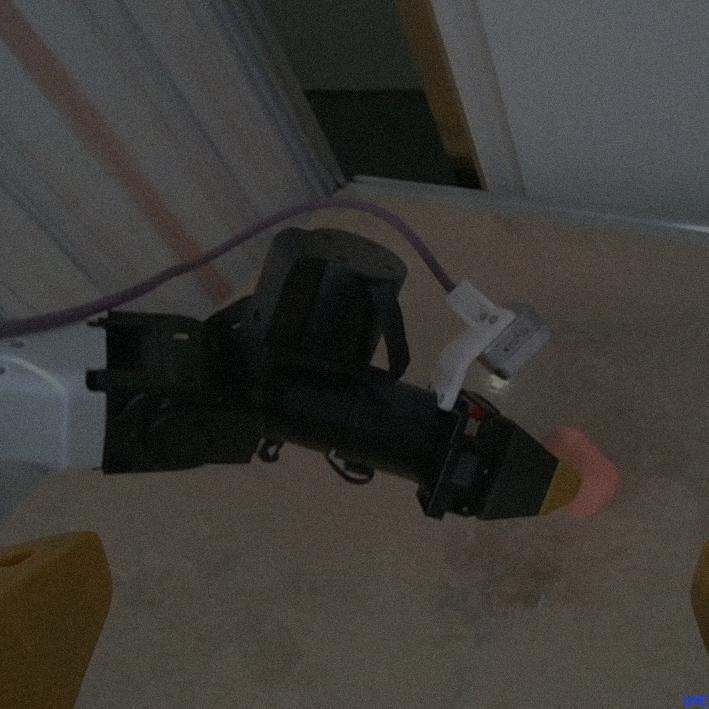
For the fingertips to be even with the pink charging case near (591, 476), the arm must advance 0.226 metres.
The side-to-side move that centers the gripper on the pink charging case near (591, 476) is 0.121 metres right.
